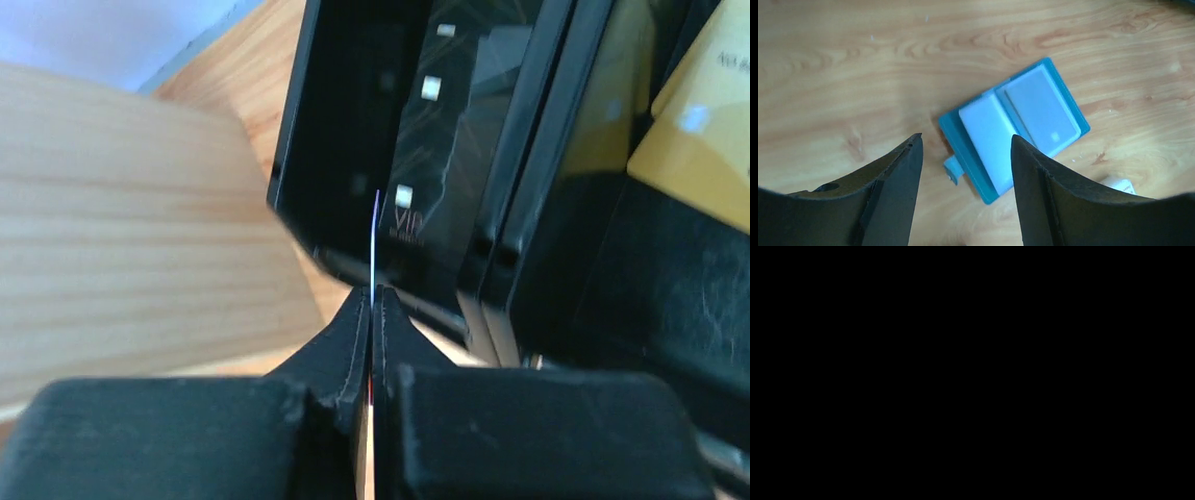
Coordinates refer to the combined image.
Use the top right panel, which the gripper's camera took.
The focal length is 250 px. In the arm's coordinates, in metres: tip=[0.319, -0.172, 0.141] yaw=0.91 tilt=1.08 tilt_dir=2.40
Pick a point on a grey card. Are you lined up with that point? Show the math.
Grey card: pixel (1040, 111)
Where the gripper would land if lowered straight down: (947, 147)
Gap right in the image ~ 0.102 m
Gap up in the image ~ 0.041 m
Image right, in the arm's axes = (cos(yaw), sin(yaw)) = (cos(0.91), sin(0.91)) = (0.614, 0.790)
Image up, in the arm's axes = (-sin(yaw), cos(yaw)) = (-0.790, 0.614)
Move = gap right * image right + gap up * image up = 0.102 * (0.614, 0.790) + 0.041 * (-0.790, 0.614) = (0.030, 0.106) m
New position = tip + move = (0.319, -0.172) + (0.030, 0.106) = (0.349, -0.066) m
Distance to move = sqrt(0.030**2 + 0.106**2) = 0.110 m
Lined up (within 0.02 m)? 0.110 >= 0.02, so no
